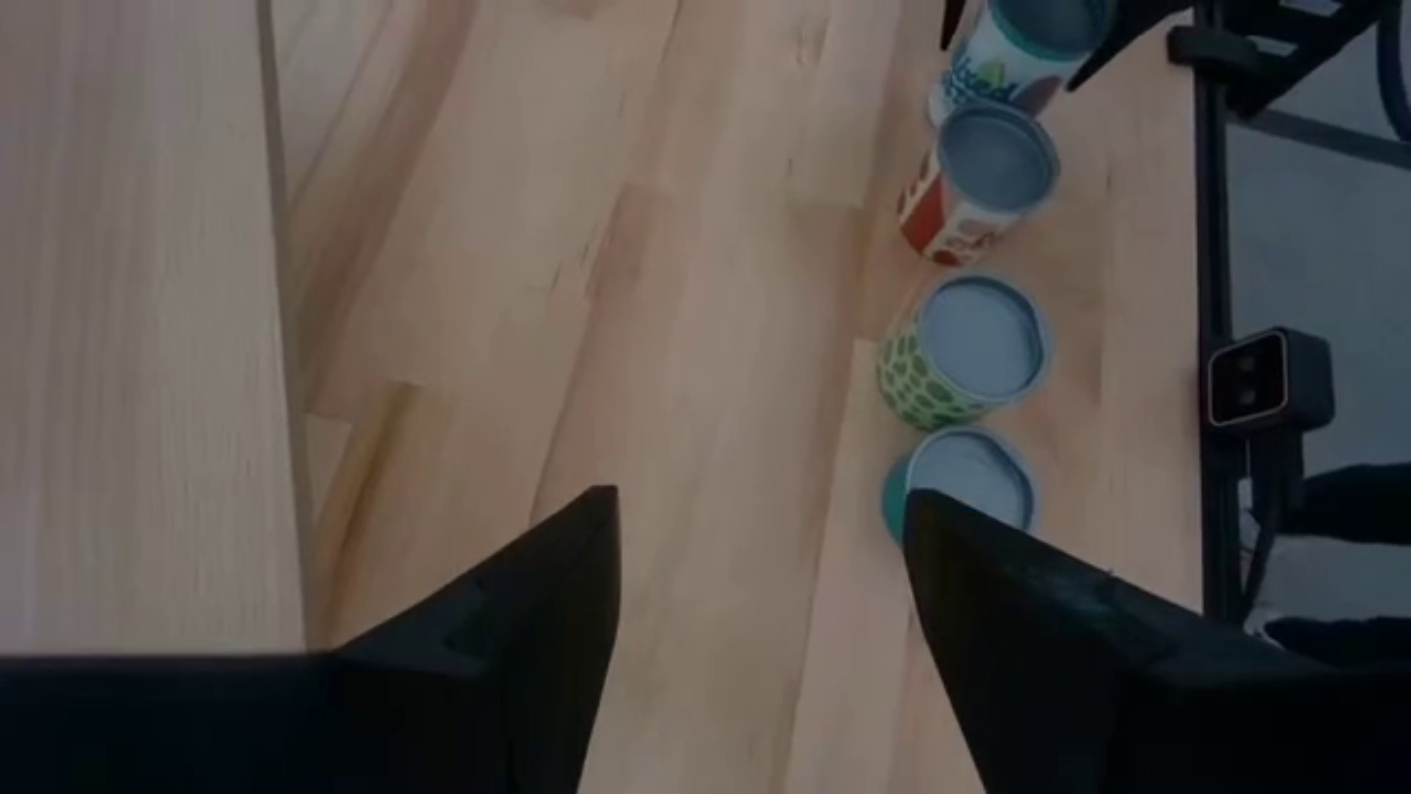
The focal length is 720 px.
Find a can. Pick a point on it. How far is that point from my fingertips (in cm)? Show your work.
Where the fingertips would meet: pixel (776, 528), depth ≈ 11.0 cm
Can: pixel (986, 177), depth ≈ 35.6 cm
Forward = object depth − fingertip depth = 35.6 − 11.0 = 24.6 cm
Right of the fingertips ≈ 12.8 cm
Down from the fingertips ≈ -13.2 cm
Straight-line distance = √(forward² + right² + down²) = √(24.6² + 12.8² + (-13.2)²) = 30.7 cm
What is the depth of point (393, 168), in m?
0.378
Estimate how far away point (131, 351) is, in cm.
19.0
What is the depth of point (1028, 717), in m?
0.074
